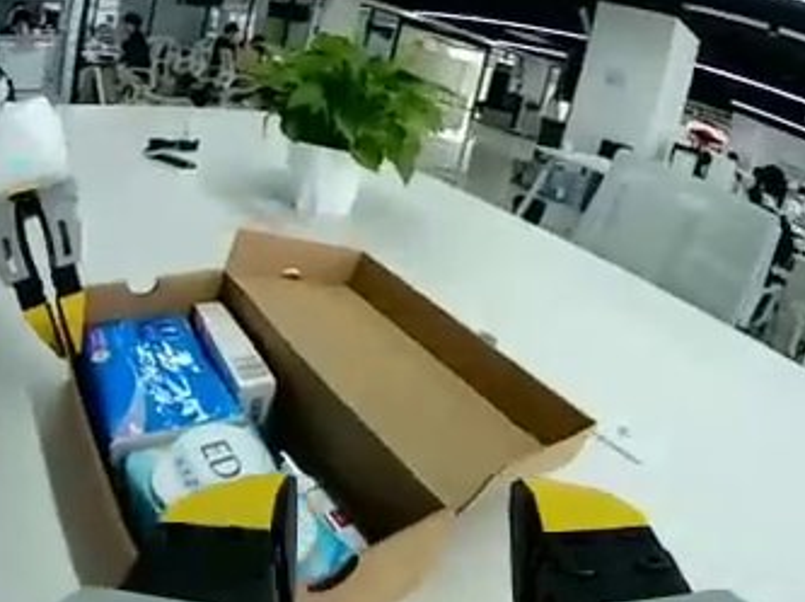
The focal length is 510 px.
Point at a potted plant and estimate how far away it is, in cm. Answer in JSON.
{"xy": [354, 110], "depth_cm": 84.1}
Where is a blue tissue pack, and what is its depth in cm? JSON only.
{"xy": [148, 375], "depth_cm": 32.4}
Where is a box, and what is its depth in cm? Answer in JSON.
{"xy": [402, 409], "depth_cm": 33.3}
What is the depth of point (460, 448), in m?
0.311
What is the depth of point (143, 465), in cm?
25.7
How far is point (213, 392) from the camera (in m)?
0.332
